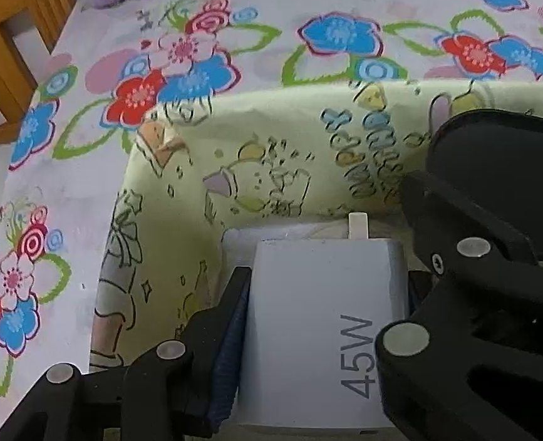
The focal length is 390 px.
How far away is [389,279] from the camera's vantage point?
99 mm

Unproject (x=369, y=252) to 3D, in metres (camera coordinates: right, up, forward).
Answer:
(0.027, -0.009, 0.105)

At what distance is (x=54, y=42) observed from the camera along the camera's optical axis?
0.48 metres

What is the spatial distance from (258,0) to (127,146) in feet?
0.73

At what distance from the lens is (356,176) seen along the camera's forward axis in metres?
0.17

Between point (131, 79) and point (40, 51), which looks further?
point (40, 51)

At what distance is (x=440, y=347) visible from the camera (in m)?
0.06

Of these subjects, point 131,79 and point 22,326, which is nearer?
point 22,326

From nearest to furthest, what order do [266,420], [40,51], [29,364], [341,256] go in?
[266,420]
[341,256]
[29,364]
[40,51]

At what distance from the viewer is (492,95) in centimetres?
13.2

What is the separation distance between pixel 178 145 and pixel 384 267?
0.309 feet

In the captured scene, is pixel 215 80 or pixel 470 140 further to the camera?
pixel 215 80

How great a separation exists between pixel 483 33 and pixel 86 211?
37.8cm

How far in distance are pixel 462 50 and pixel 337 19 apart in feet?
0.41

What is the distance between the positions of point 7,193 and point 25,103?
1.371ft

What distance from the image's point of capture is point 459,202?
0.282ft

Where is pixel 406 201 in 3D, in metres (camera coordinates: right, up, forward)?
(0.040, 0.005, 0.110)

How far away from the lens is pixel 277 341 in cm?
9.5

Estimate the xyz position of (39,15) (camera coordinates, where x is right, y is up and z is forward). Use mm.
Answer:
(-361, 285, 439)

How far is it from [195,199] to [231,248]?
47mm

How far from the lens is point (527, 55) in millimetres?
276

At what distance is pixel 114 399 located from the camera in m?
0.07

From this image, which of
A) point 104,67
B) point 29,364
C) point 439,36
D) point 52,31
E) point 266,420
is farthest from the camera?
point 52,31
